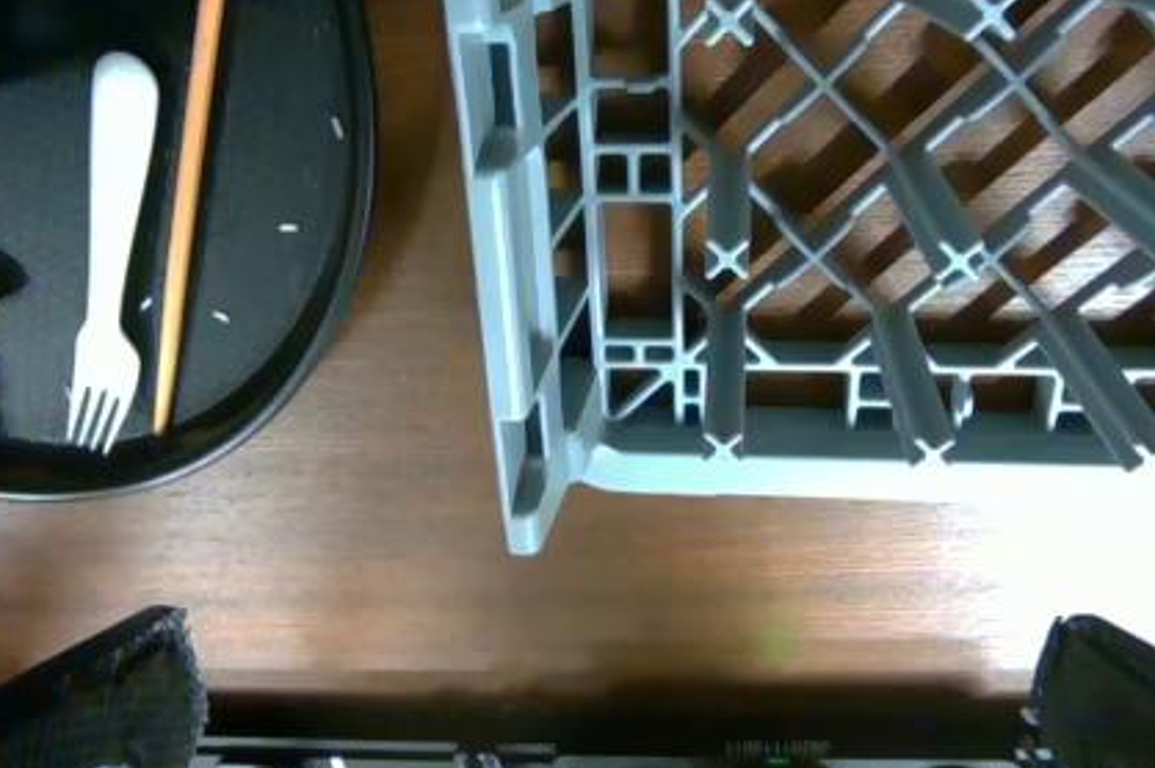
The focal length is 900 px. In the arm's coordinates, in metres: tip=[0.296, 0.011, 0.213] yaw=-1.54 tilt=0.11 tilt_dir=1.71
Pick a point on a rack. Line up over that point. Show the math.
Rack: pixel (570, 194)
Going straight down, the gripper lands at: (696, 153)
Error right in the picture ≈ -0.039 m
Error up in the picture ≈ -0.013 m
Picture right, in the arm's axes = (cos(yaw), sin(yaw)) = (cos(-1.54), sin(-1.54)) = (0.031, -1.000)
Picture up, in the arm's axes = (-sin(yaw), cos(yaw)) = (1.000, 0.031)
Move = error right * picture right + error up * picture up = -0.039 * (0.031, -1.000) + (-0.013) * (1.000, 0.031) = (-0.014, 0.039) m
Goal = tip + move = (0.296, 0.011) + (-0.014, 0.039) = (0.282, 0.050) m
Length of the move = sqrt((-0.014)^2 + 0.039^2) = 0.041 m
Lined up to begin with (within 0.02 m)? 0.041 >= 0.02, so no
